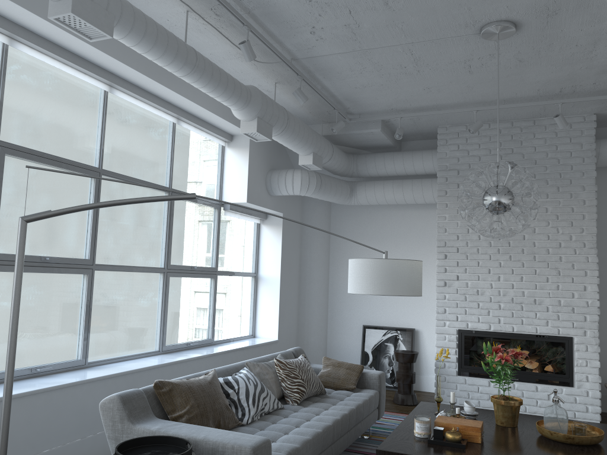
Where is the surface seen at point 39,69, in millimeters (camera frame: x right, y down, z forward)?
(-9353, -5616, 18617)

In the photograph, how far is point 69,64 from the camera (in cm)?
387

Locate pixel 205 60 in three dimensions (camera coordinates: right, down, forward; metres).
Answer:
(-0.71, -1.21, 3.80)

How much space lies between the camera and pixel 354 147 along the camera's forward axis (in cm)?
690

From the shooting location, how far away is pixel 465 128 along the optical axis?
6.14 metres

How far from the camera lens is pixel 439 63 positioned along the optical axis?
4514mm

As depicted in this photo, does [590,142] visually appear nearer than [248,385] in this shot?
No

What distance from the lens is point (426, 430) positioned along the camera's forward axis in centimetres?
320

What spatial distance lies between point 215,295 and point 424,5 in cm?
362

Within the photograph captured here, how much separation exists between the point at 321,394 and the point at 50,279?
17567mm

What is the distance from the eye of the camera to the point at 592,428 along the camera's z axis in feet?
11.0

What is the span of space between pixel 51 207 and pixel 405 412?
17100 mm

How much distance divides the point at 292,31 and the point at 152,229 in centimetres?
2040

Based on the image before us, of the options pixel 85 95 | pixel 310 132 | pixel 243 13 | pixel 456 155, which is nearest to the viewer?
pixel 243 13

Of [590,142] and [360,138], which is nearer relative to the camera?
[590,142]

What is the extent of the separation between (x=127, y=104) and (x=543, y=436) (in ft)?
72.0

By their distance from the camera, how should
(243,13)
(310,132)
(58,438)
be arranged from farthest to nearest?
(310,132)
(243,13)
(58,438)

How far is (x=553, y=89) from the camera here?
16.4 ft

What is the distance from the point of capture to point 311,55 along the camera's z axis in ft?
14.6

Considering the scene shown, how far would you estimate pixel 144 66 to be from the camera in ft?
13.9

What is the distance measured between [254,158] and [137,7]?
242cm

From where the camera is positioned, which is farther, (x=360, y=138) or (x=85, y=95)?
(x=85, y=95)

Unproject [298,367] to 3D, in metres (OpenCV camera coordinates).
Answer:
(-0.04, 1.09, 4.12)
